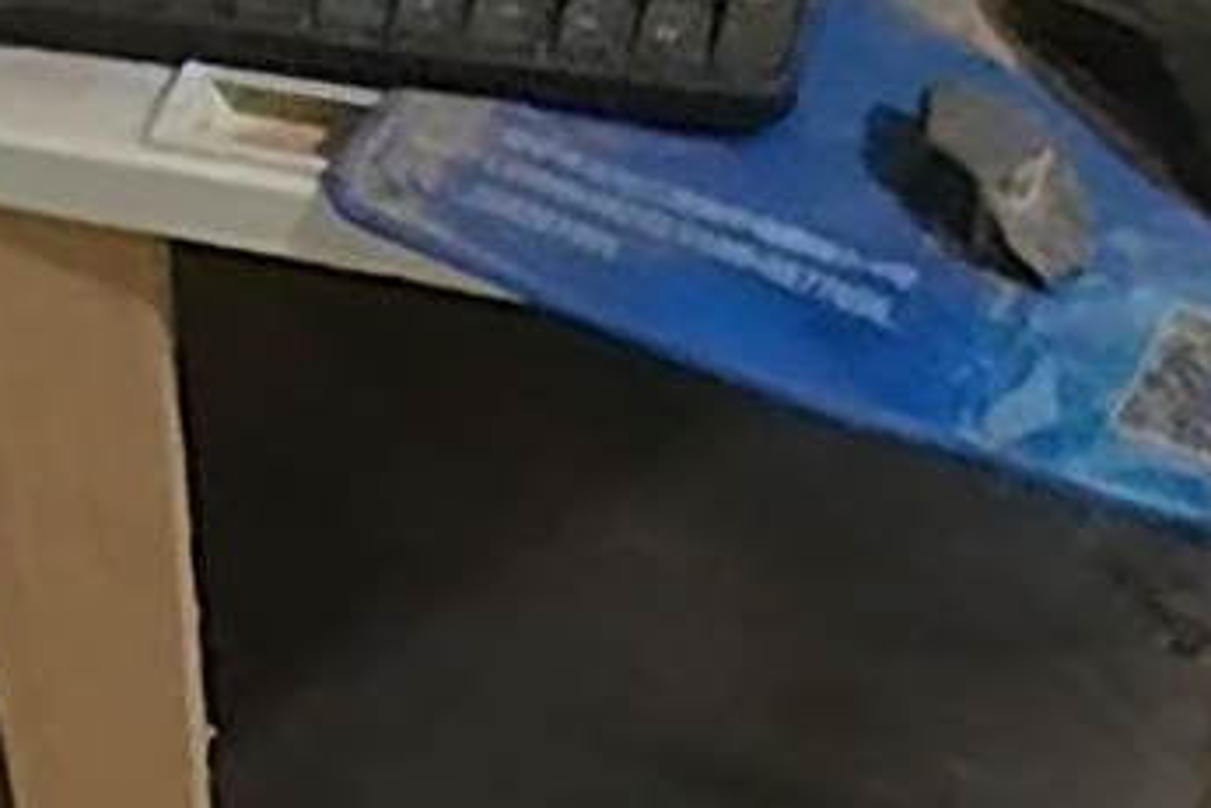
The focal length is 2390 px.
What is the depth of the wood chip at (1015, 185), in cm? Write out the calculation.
Edges: (956, 80), (1068, 283)
True size ≈ 5.3 cm
Size in the image = √((1068 − 956)² + (283 − 80)²) = 232 px
Distance = focal length × true size / size in the image = 2390 × 5.3 / 232 = 54.6 cm
